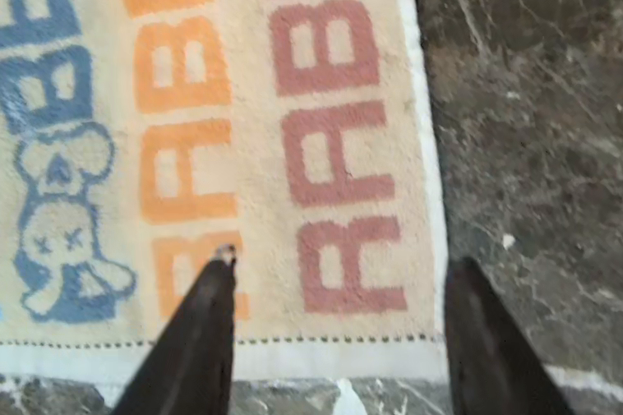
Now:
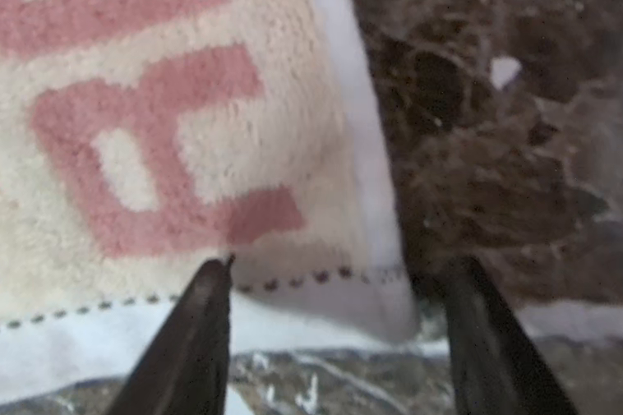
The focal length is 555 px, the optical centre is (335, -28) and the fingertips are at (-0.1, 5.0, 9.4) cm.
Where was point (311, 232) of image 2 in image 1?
[409, 312]
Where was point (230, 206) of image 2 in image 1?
[375, 292]
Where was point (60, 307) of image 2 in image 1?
[277, 336]
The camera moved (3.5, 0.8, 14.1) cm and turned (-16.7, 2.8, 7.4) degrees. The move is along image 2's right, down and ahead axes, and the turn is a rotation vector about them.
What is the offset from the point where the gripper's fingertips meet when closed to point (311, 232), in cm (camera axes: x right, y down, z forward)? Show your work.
Same point in image 1: (409, 312)
Lens distortion: small, but non-square pixels can throw off triangulation
Depth by eye ≈ 9.6 cm
Right of the camera ≈ -0.4 cm
Down from the camera ≈ 4.2 cm
Offset = (right, down, depth) − fingertips = (-0.4, 4.2, 9.6) − (-0.1, 5.0, 9.4) = (-0.3, -0.8, 0.2) cm
Between the fingers? maybe
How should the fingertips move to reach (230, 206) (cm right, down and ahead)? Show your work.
Same point in image 1: (375, 292)
Lens distortion: small
With the camera's turn undone = (375, 292) rotated by (16.7, -2.8, -7.4) degrees = (371, 97)
Parallax in x = 371 − 230 = 141 px
Pixels from centre = 371 − 335 = 36 px
Depth = (focal length × move right − pixels from centre × move ahead) ÷ parallax = (555 × 3.5 − 36 × 14.1) ÷ 141 = (1942.5 − 507.6) ÷ 141 = 1434.9 ÷ 141 = 10.2 cm
Right of the camera ≈ -1.9 cm
Down from the camera ≈ 4.0 cm
Offset = (right, down, depth) − fingertips = (-1.9, 4.0, 10.2) − (-0.1, 5.0, 9.4) = (-1.8, -1.0, 0.8) cm
Between the fingers? maybe
